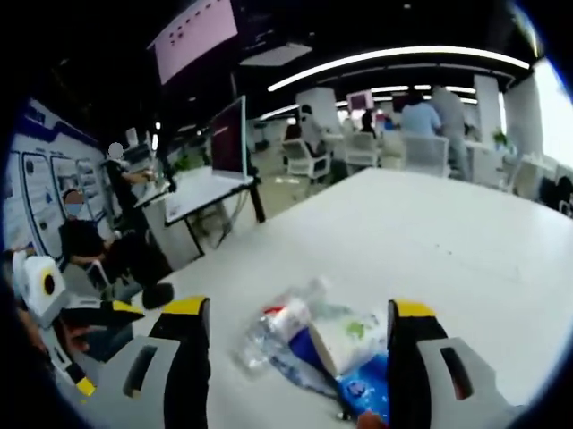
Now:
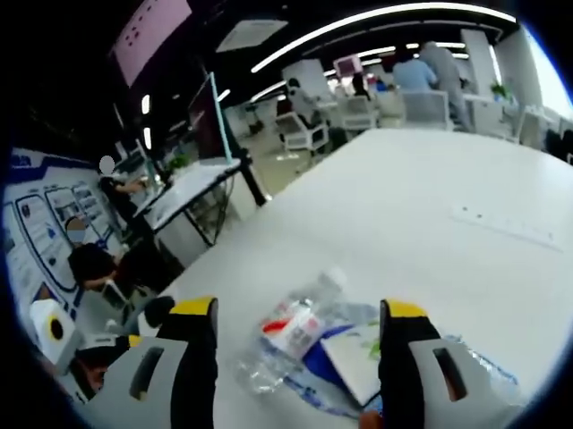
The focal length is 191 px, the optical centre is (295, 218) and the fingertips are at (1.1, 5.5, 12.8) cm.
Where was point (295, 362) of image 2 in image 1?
[283, 346]
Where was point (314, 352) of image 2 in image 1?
[301, 340]
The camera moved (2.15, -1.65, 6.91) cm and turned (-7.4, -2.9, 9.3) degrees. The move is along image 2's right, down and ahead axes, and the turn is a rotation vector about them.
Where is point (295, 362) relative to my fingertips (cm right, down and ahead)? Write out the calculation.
Match in image 1: (283, 346)
Lens distortion: too large to triangulate
Depth ≈ 17.2 cm
Right of the camera ≈ 0.0 cm
Down from the camera ≈ 16.4 cm
From the fingertips = (right, down, depth) - fingertips = (0.0, 16.4, 17.2) - (1.1, 5.5, 12.8) = (-1.1, 10.9, 4.4) cm
Between the fingers? no
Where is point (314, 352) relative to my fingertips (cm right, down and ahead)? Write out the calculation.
Match in image 1: (301, 340)
Lens distortion: too large to triangulate
Depth ≈ 17.1 cm
Right of the camera ≈ 2.1 cm
Down from the camera ≈ 14.8 cm
From the fingertips = (right, down, depth) - fingertips = (2.1, 14.8, 17.1) - (1.1, 5.5, 12.8) = (1.0, 9.3, 4.3) cm
Between the fingers? no
